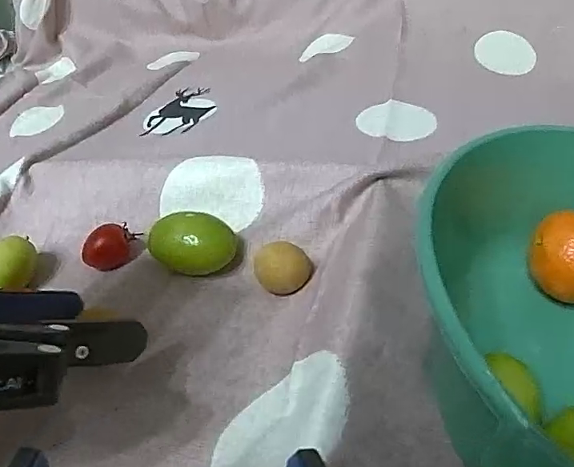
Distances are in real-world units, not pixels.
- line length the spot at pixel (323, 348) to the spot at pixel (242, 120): 10.8 inches
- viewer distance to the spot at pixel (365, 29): 20.9 inches
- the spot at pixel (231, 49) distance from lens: 23.3 inches
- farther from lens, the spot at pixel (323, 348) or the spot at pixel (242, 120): the spot at pixel (242, 120)
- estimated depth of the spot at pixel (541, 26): 18.2 inches
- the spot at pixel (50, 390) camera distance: 5.2 inches
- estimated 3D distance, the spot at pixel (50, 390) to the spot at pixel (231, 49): 21.2 inches
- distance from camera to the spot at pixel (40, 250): 12.2 inches
